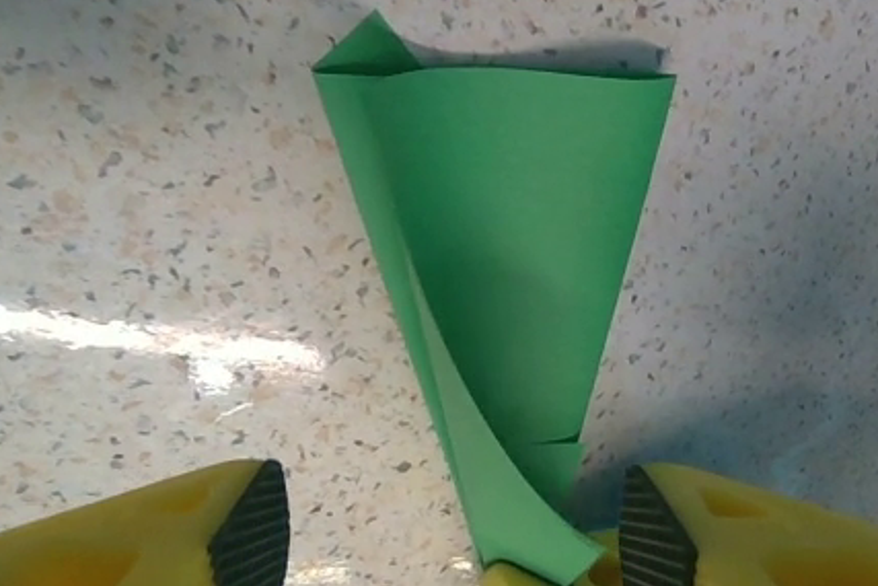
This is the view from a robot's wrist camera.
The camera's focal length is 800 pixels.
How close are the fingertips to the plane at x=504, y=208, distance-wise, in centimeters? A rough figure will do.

9 cm.

